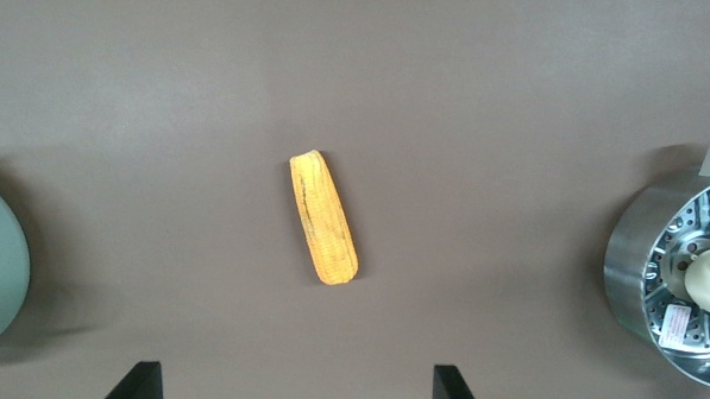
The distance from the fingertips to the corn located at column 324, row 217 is 13.8 inches.
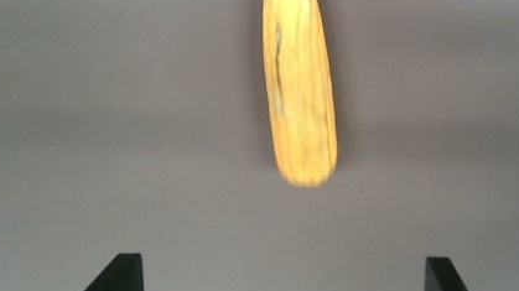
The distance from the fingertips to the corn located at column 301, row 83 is 7.7 inches.
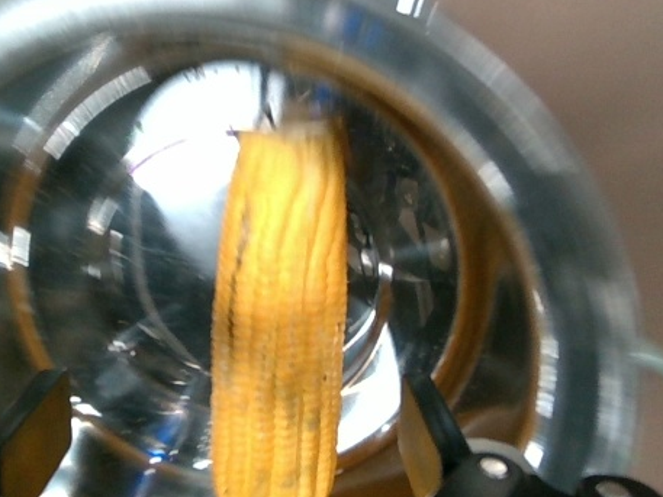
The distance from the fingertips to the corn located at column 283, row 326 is 0.9 inches.
